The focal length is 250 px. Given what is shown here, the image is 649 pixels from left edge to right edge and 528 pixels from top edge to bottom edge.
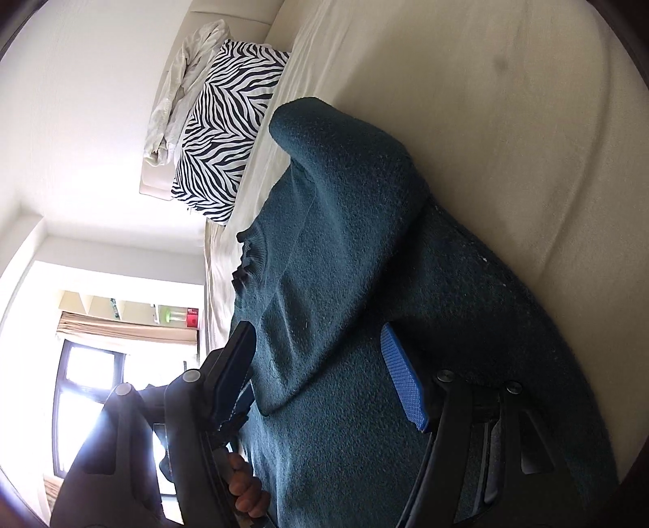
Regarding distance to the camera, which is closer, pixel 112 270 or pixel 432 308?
pixel 432 308

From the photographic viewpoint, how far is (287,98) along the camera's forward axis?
0.374 metres

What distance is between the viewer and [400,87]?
0.420ft

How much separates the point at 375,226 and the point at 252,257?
0.261m

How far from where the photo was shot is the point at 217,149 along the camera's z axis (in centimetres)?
63.5

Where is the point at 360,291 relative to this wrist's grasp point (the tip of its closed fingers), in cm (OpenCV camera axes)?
(2.2, -1.9, 0.3)

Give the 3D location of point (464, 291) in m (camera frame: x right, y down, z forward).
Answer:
(0.059, 0.013, 0.087)

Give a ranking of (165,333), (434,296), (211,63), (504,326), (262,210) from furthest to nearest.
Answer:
(165,333) → (211,63) → (262,210) → (434,296) → (504,326)

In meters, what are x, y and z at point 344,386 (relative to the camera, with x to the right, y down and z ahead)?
(0.017, 0.079, 0.141)

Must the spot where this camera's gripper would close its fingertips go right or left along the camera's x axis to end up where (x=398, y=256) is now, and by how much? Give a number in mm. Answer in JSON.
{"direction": "right", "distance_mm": 40}

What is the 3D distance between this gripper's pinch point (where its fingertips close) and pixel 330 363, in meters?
0.043

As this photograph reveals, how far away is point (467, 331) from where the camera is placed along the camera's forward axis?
0.084 metres

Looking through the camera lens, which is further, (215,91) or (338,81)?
(215,91)

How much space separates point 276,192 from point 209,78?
1.962 feet

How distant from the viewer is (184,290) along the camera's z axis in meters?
2.019

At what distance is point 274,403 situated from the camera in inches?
8.40

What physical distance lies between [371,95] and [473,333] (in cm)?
17.2

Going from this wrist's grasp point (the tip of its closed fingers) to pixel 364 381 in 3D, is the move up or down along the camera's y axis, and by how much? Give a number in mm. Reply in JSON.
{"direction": "down", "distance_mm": 33}

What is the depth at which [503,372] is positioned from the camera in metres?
0.067

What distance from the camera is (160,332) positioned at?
2.197 m

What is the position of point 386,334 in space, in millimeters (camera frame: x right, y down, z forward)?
(31, 34, 106)

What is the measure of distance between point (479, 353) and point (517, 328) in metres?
0.019

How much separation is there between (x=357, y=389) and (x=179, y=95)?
97.7cm

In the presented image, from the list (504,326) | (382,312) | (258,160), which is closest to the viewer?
(504,326)

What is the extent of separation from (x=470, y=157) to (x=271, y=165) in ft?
1.062

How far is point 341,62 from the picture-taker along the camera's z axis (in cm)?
20.5

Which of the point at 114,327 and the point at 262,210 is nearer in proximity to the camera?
the point at 262,210
